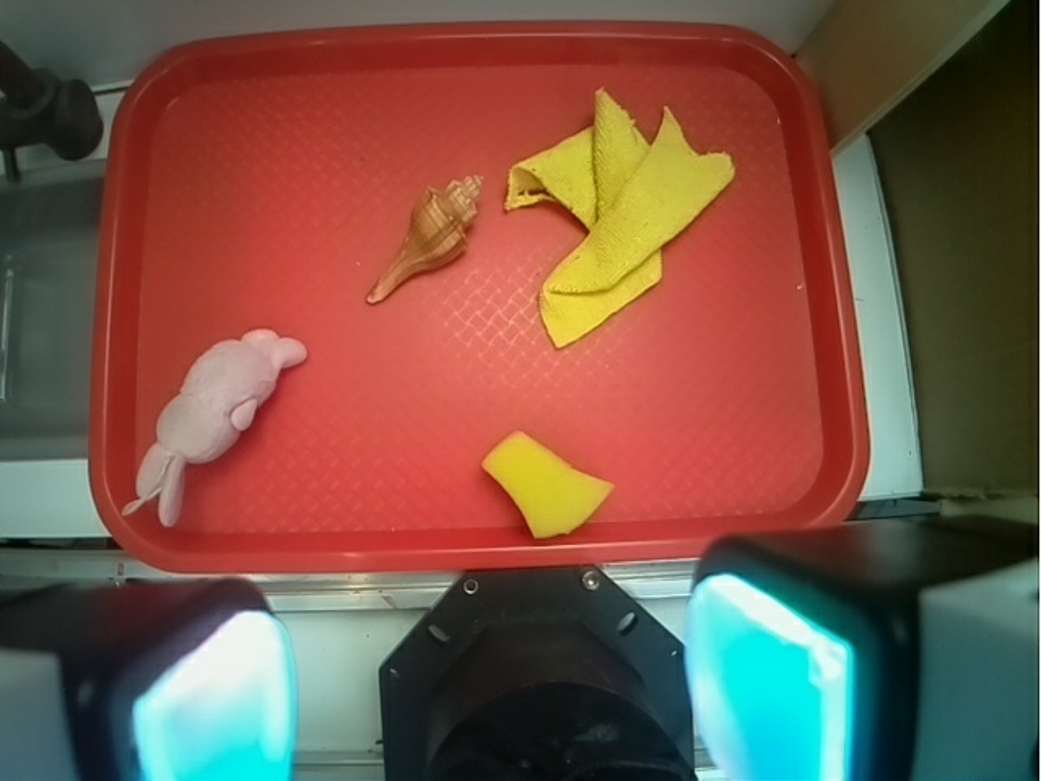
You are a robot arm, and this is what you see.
Which way, left or right, should the crumpled yellow cloth @ (x=627, y=213) be dragged across the image to reach the red tray @ (x=797, y=458)?
A: left
B: right
B
Going by the image alone, is the brown seashell on the right or the left of the pink bunny?
A: right
B: left
A
Which horizontal direction does the red tray @ (x=797, y=458) take toward the yellow sponge in this image, right or left?
A: left
B: right
A
width of the yellow sponge more than 2 cm?
A: Yes
B: No
A
